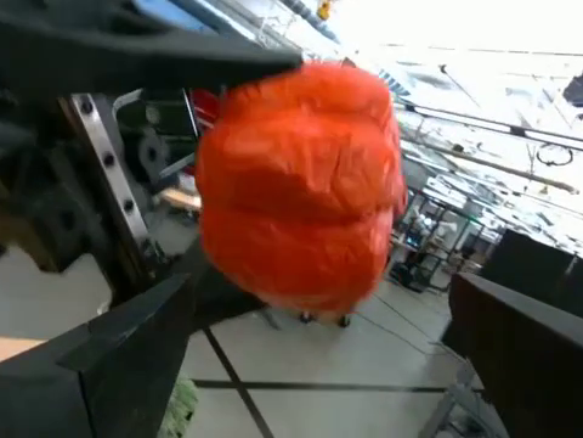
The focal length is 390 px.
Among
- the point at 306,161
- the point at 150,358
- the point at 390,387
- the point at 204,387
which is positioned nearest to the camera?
the point at 150,358

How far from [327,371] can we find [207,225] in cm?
303.9

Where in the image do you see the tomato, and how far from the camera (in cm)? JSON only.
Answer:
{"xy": [300, 189], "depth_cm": 10.4}

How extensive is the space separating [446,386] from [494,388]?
4180 millimetres

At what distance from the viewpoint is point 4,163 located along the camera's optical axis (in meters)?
0.130

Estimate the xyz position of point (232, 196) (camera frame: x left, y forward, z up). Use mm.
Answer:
(17, 110, 6)

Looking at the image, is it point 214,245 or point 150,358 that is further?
point 214,245

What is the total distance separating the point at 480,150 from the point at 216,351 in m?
4.356

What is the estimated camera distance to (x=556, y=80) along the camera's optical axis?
3.907 m

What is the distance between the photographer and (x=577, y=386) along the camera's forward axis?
66mm

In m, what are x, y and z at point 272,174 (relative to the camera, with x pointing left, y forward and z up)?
(0.005, 0.104, 0.012)

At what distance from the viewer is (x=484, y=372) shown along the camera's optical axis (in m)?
0.092

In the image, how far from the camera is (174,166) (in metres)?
0.211

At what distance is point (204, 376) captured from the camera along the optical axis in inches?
85.76

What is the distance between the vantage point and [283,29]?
4690 millimetres

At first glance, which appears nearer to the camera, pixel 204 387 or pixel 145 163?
pixel 145 163

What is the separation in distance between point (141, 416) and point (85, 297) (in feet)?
8.629

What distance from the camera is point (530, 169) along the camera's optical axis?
4.671m
